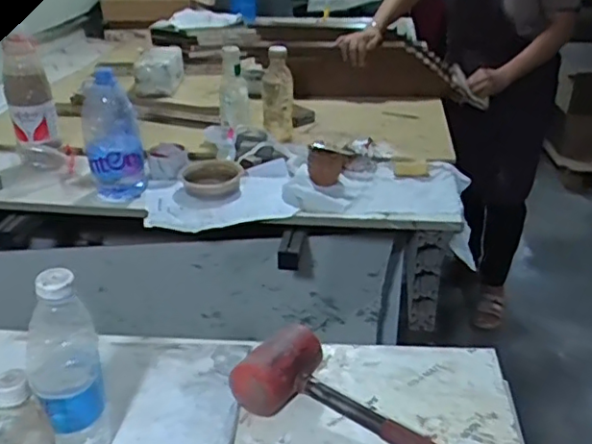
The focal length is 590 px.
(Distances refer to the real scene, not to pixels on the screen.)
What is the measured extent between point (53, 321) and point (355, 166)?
0.777 meters

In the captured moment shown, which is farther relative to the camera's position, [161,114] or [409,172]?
[161,114]

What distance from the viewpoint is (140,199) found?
1.129 metres

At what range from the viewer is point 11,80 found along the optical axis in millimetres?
1179

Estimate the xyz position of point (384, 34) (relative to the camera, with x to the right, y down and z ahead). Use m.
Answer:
(0.229, -0.483, 1.527)

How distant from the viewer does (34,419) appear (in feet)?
1.631

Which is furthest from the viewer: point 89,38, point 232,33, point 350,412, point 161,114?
point 89,38

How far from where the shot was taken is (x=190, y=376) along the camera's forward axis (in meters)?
0.701

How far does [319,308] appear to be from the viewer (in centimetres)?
142.7

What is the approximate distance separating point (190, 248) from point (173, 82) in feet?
1.874

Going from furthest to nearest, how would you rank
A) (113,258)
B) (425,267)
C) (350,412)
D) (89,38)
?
(89,38) → (113,258) → (425,267) → (350,412)

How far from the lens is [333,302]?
4.644 feet

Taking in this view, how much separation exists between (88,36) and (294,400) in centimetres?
195.8

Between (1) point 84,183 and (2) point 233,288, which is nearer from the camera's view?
(1) point 84,183

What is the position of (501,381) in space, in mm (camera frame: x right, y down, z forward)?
(239, 185, 688)

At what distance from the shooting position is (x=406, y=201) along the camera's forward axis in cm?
107.4

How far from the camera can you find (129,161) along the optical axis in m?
1.107

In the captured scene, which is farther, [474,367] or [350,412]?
[474,367]

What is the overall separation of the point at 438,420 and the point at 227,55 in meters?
0.924

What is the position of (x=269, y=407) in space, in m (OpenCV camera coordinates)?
(-0.028, 0.200, 0.641)

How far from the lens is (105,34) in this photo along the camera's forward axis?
7.362 feet

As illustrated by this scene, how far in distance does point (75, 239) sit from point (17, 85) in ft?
1.773

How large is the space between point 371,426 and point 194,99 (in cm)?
130.8
